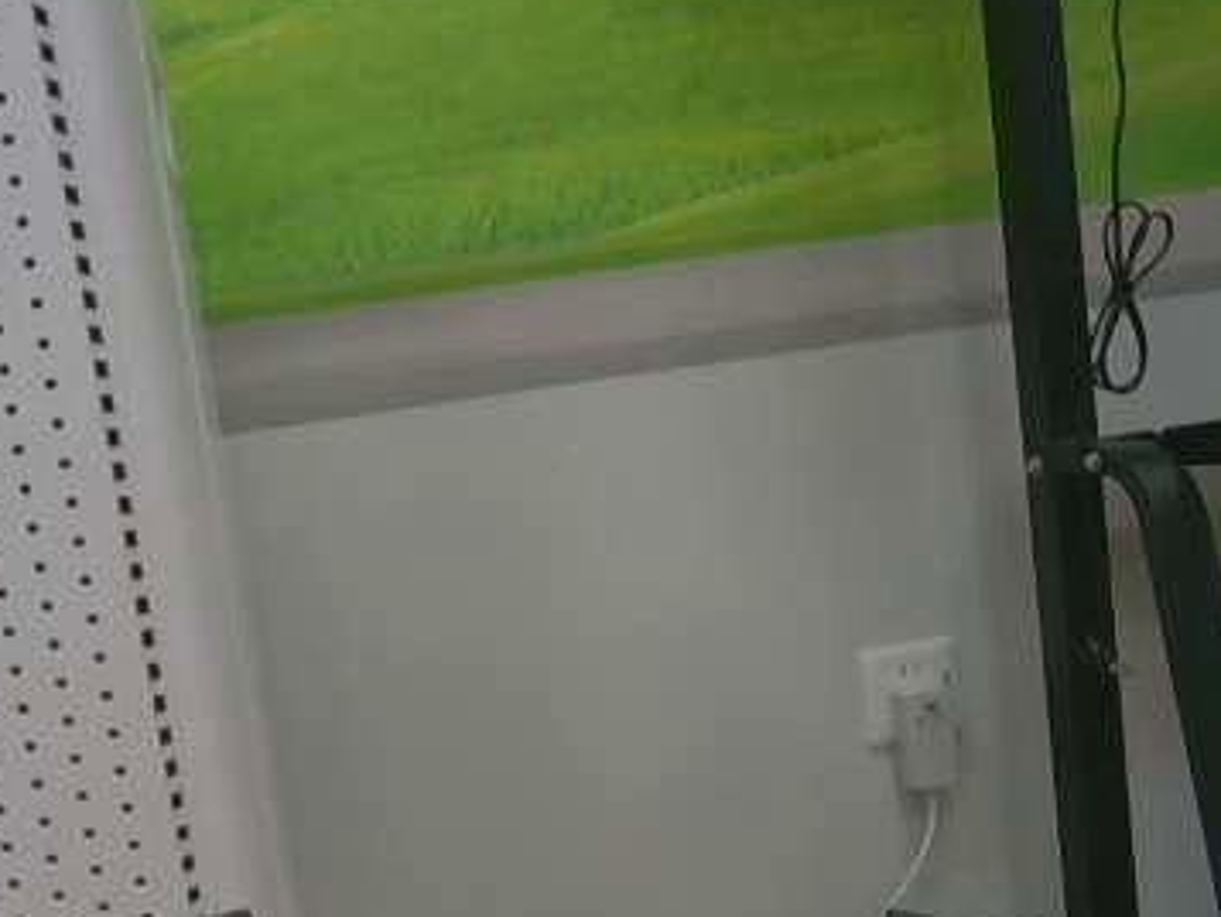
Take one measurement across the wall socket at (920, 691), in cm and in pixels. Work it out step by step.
Physical span: about 7.9 cm
Opposite edges: (865, 696), (957, 689)
Span in pixels = sqrt((957 - 865)^2 + (696 - 689)^2) = 92 px
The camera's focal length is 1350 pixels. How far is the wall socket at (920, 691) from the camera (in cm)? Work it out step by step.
Depth = focal length * physical span / span in pixels = 1350 * 7.9 / 92 = 115.9 cm
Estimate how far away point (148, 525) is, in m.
0.557
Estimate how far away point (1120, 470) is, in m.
0.912
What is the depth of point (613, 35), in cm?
105.9
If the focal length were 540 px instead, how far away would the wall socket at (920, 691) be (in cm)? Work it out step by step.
Depth = focal length * physical span / span in pixels = 540 * 7.9 / 92 = 46.4 cm
